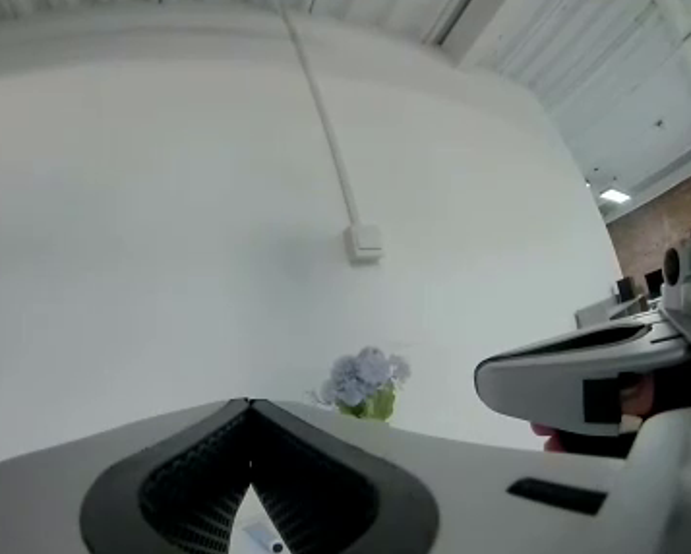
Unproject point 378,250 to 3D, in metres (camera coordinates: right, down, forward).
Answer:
(0.082, -0.064, 0.745)

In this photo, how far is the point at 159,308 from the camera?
512 mm

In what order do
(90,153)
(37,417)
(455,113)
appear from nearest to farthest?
(37,417) → (90,153) → (455,113)

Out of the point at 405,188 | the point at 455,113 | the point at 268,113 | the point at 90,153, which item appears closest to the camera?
the point at 90,153

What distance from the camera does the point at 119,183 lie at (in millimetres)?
530

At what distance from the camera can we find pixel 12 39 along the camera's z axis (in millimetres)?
423

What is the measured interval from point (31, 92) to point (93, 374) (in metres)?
0.90

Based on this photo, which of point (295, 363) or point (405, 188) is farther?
point (405, 188)

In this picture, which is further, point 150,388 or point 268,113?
point 268,113

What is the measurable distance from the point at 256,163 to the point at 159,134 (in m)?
0.28

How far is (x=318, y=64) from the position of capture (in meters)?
0.95

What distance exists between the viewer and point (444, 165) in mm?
1035

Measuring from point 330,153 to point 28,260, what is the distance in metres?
0.84

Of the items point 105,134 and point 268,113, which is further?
point 268,113

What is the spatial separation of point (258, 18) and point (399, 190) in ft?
3.13

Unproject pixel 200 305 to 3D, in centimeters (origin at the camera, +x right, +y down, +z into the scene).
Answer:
(-29.6, 6.3, 55.4)

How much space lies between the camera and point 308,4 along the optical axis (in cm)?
104.7

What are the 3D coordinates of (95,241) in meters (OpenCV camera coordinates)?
(-0.532, -0.073, 0.476)

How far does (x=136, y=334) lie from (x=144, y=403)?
0.465ft

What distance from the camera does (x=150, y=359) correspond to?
479mm

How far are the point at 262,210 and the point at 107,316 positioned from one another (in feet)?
1.42

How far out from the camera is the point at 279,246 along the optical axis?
672 millimetres

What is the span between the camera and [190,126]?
2.157 feet
